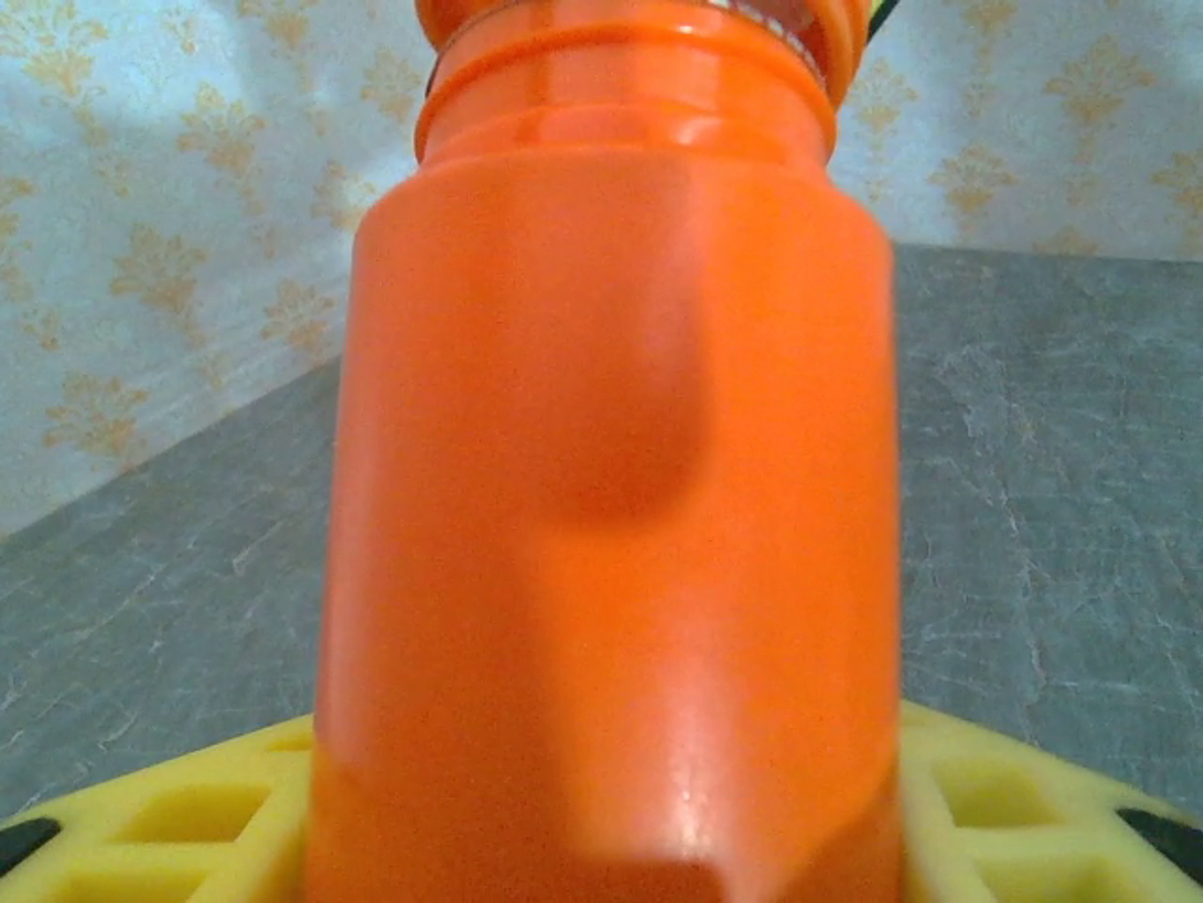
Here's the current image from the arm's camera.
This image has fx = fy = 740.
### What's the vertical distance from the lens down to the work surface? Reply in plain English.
The camera is at 0.202 meters.

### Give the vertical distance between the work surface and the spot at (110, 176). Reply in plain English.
It's 0.153 meters up.

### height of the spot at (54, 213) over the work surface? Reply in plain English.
Its height is 0.143 meters.

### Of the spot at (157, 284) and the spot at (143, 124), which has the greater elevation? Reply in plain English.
It's the spot at (143, 124).

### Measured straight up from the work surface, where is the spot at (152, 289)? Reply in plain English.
It's 0.089 meters up.

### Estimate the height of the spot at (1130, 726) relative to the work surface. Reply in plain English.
It's 0.000 meters up.

